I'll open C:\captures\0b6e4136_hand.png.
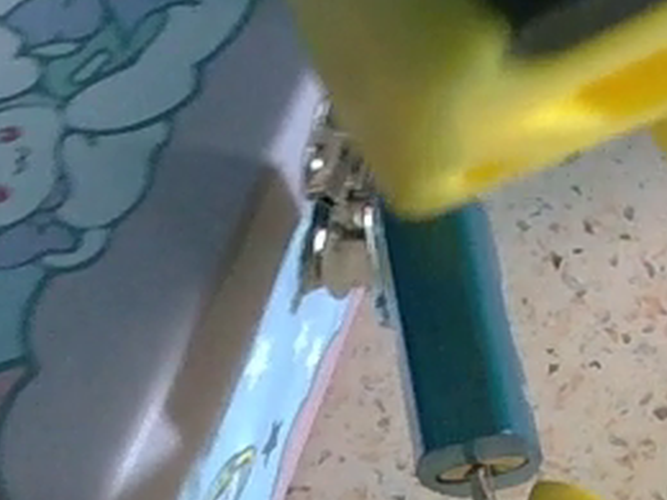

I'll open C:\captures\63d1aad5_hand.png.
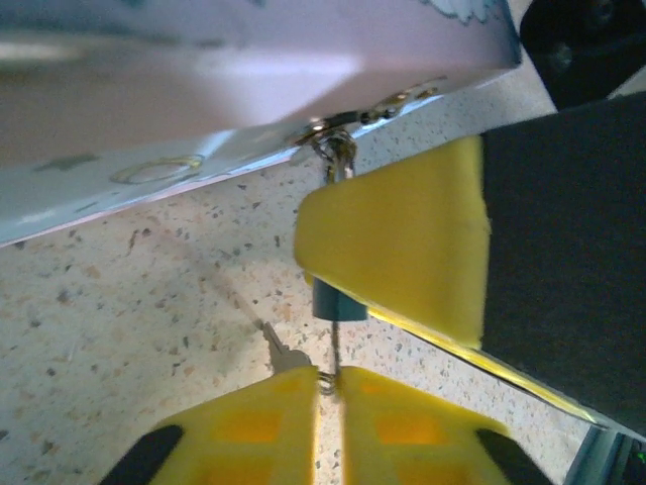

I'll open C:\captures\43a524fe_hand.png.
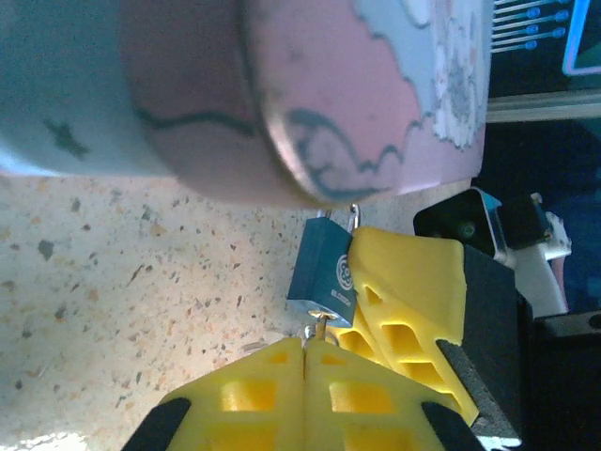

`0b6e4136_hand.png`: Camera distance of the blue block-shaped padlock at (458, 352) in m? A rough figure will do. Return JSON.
{"answer_m": 0.09}
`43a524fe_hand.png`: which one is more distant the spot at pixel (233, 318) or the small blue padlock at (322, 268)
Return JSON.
{"answer": "spot at pixel (233, 318)"}
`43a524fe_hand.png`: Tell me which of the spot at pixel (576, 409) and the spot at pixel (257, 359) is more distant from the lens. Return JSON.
{"answer": "spot at pixel (576, 409)"}
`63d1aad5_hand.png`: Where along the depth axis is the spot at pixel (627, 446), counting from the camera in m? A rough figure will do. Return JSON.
{"answer_m": 0.39}
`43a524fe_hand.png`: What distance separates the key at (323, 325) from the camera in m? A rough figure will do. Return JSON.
{"answer_m": 0.11}
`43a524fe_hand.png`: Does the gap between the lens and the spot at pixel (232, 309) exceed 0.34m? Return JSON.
{"answer": false}
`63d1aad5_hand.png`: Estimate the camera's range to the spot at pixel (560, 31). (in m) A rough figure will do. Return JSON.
{"answer_m": 0.13}
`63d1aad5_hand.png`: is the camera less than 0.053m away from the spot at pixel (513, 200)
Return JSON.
{"answer": false}
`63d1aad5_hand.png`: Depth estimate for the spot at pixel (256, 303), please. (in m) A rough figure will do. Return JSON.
{"answer_m": 0.13}
